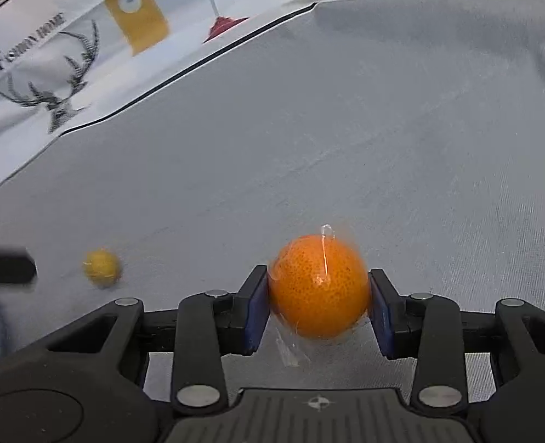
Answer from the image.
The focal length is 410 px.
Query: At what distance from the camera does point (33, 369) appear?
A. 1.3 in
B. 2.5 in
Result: B.
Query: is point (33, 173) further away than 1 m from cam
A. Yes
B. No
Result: B.
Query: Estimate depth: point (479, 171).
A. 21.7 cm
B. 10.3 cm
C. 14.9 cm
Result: A.
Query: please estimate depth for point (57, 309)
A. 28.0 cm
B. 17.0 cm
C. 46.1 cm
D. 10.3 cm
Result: A.
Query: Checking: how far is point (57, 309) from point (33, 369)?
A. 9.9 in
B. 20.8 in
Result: A.
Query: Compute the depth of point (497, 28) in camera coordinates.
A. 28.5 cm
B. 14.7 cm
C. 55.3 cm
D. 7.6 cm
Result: A.
